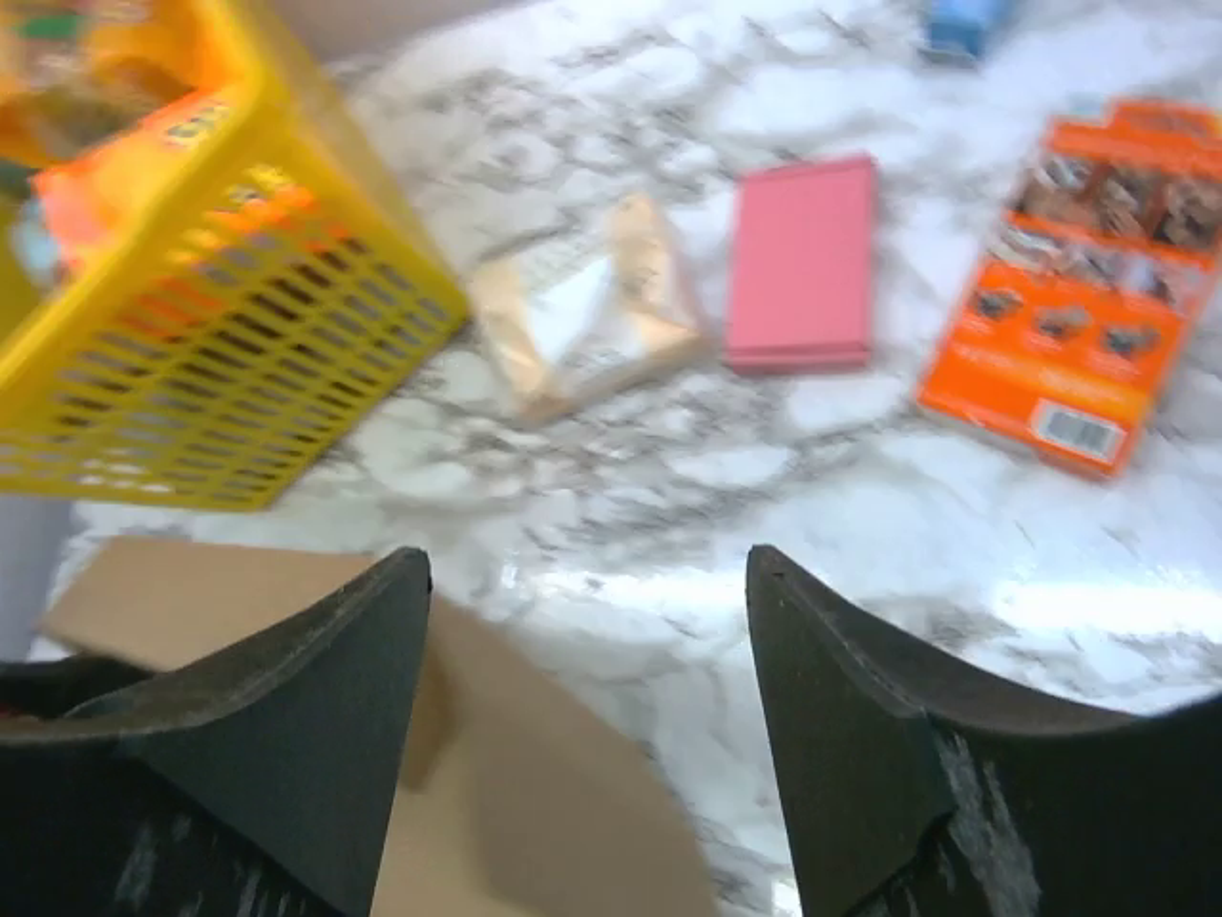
<question>The pink box: how wide in cm?</question>
<answer>7.6 centimetres</answer>
<question>Please estimate the real-world length of the pink box, taking its longest visible dimension. Measure in cm.</question>
<answer>12.2 centimetres</answer>
<question>Give me the range from the camera to the pink box. Measure in cm.</question>
<answer>42.1 centimetres</answer>
